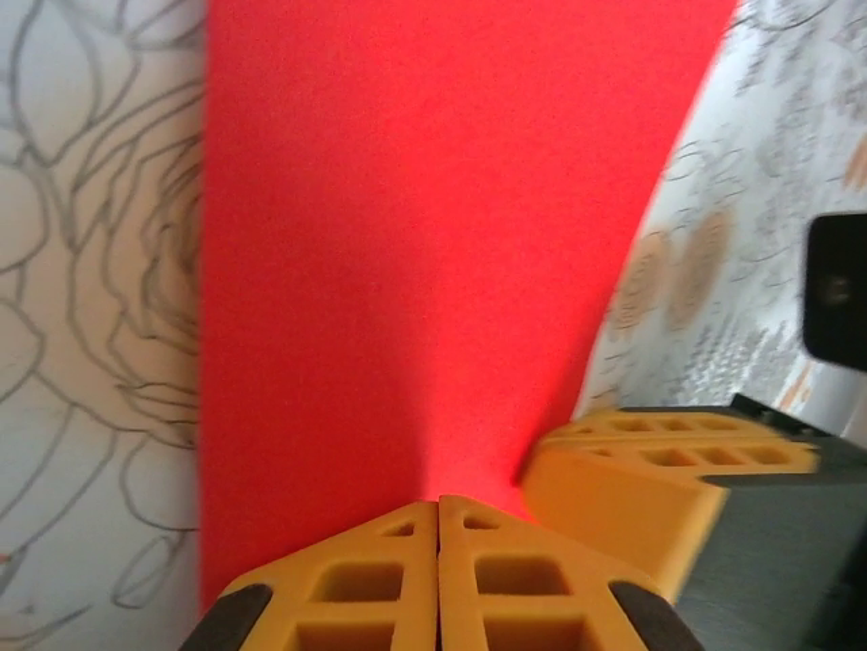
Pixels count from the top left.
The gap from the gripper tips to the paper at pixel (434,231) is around 51 mm.
